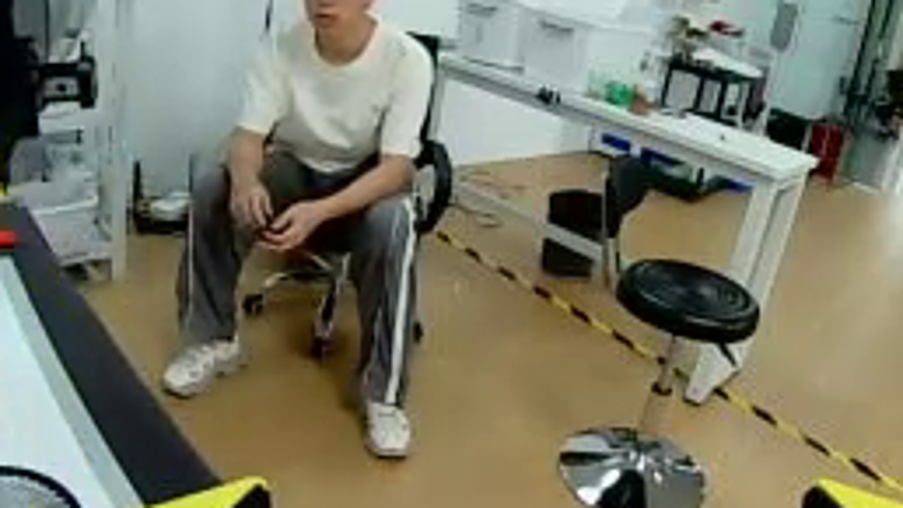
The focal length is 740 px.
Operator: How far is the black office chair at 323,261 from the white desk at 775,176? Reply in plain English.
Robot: The 3D distance between the black office chair at 323,261 and the white desk at 775,176 comes to 129.3 centimetres.
